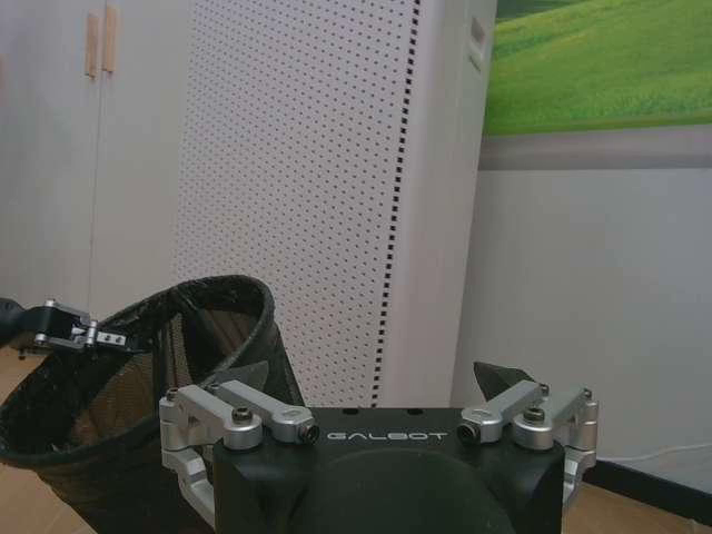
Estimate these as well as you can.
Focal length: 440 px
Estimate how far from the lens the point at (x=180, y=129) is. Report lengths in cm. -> 89.8 cm
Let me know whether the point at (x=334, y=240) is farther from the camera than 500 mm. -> yes
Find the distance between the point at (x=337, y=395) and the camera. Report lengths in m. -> 0.675 m
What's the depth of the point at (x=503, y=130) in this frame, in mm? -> 1015 mm
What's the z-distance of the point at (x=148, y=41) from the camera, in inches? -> 40.0 in
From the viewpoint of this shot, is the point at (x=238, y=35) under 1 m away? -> yes
